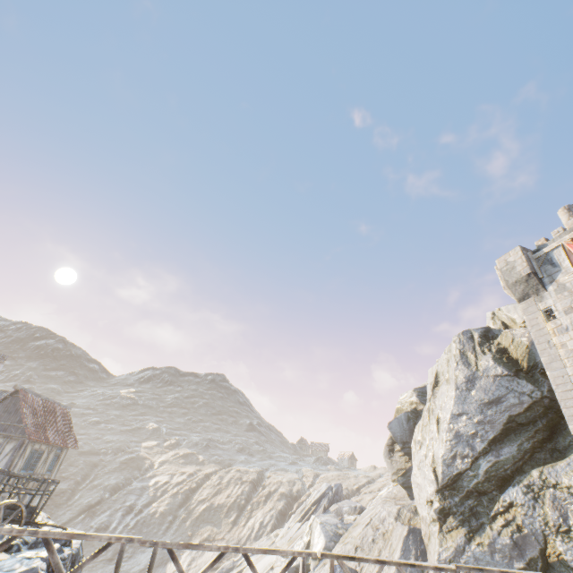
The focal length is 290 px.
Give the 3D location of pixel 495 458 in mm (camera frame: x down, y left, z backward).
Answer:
(8962, -10871, -14898)

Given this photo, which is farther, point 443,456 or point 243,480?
point 243,480

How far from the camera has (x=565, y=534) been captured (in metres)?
12.1

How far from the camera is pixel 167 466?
56.0 m

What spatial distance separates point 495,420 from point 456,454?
9.48ft

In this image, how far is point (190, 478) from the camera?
170 feet

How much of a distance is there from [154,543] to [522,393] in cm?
1839

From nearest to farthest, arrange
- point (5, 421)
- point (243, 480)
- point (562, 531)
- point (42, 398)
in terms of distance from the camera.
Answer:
point (562, 531), point (5, 421), point (42, 398), point (243, 480)

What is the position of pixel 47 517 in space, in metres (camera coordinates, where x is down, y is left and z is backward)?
(7.86, 8.11, -9.73)

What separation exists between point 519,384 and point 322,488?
2758cm

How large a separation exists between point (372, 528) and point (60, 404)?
2813 centimetres

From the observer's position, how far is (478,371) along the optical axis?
57.3 ft

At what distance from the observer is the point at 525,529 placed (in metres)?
13.0

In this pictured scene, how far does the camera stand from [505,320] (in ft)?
66.8

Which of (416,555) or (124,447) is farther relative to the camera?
(124,447)

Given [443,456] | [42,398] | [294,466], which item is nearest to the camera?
[443,456]

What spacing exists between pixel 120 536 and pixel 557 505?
17.7 m

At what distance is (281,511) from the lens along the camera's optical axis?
4212cm

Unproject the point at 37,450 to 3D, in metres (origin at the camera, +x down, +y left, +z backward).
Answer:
(11.79, 17.90, -20.56)

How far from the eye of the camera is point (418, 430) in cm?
2169

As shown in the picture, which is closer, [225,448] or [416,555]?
[416,555]

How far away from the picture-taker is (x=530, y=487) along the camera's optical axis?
44.4ft

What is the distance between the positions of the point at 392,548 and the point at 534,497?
10.5 m
